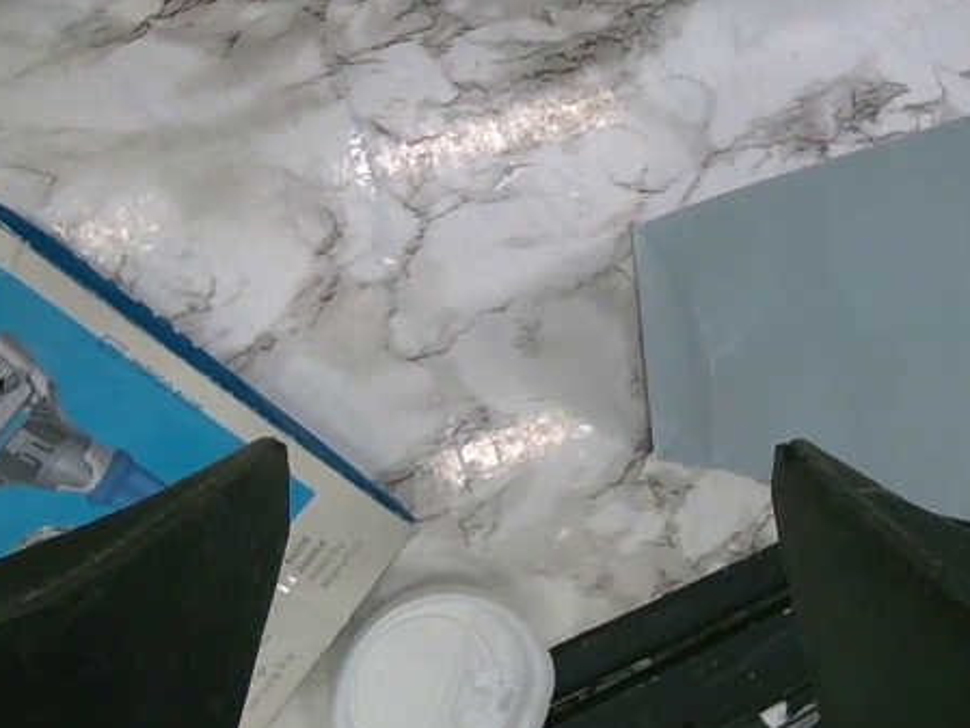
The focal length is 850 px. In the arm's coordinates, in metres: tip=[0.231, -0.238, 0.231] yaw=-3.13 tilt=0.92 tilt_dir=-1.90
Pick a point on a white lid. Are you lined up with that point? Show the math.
White lid: at (443, 681)
Where the gripper would land if lowered vertically: (343, 387)
Error right in the image ≈ 0.038 m
Error up in the image ≈ -0.125 m
Image right, in the arm's axes = (cos(yaw), sin(yaw)) = (cos(-3.13), sin(-3.13)) = (-1.000, -0.012)
Image up, in the arm's axes = (-sin(yaw), cos(yaw)) = (0.012, -1.000)
Move = error right * image right + error up * image up = 0.038 * (-1.000, -0.012) + (-0.125) * (0.012, -1.000) = (-0.040, 0.125) m
Target = tip + move = (0.231, -0.238) + (-0.040, 0.125) = (0.191, -0.113) m
Length of the move = sqrt((-0.040)^2 + 0.125^2) = 0.131 m
Lined up (within 0.02 m)? 0.131 >= 0.02, so no
